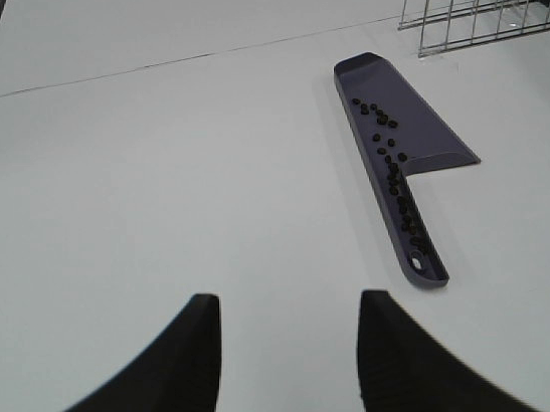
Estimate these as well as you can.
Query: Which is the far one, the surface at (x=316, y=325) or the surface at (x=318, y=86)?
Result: surface at (x=318, y=86)
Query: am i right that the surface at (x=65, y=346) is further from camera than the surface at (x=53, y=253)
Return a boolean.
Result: false
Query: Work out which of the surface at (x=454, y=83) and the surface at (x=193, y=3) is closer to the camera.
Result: surface at (x=454, y=83)
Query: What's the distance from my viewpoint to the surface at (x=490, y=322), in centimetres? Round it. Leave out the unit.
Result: 38
